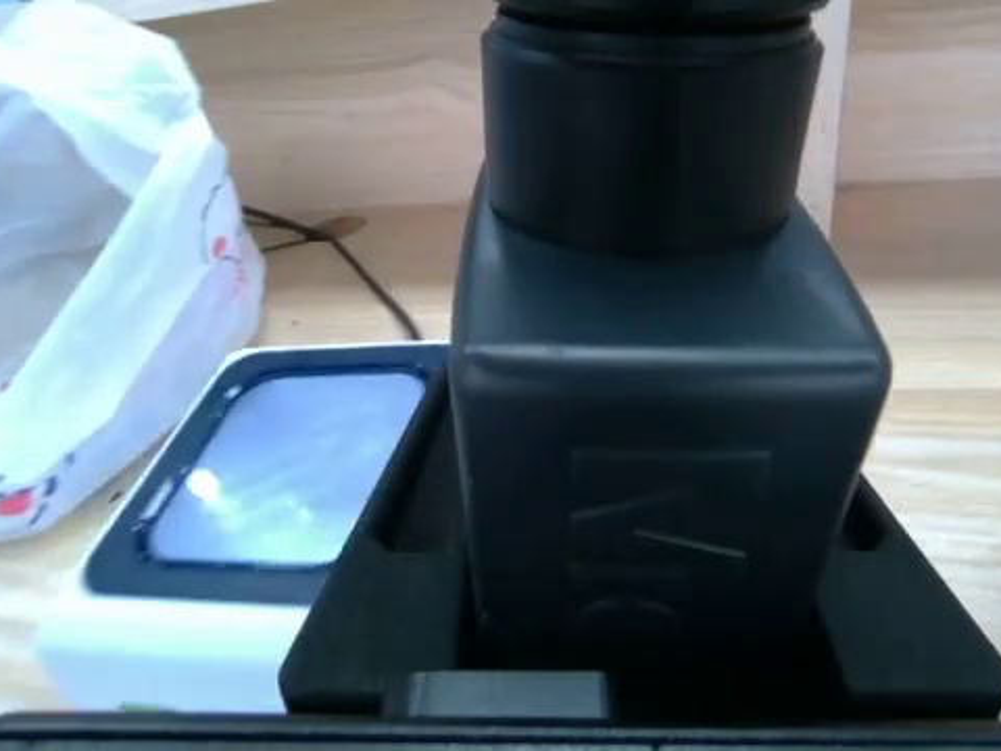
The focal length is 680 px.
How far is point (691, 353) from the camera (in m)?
0.058
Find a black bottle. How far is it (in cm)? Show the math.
Position in the image: (672, 368)
Opposite edges: (453, 336), (879, 336)
Span in the image = 879 - 453 = 426 px
Actual span ≈ 3.7 cm
Depth = focal length * actual span / span in the image = 680 * 3.7 / 426 = 5.9 cm
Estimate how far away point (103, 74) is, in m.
0.315
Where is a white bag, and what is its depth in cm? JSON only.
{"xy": [92, 132], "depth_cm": 33.0}
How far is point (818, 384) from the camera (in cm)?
5.7
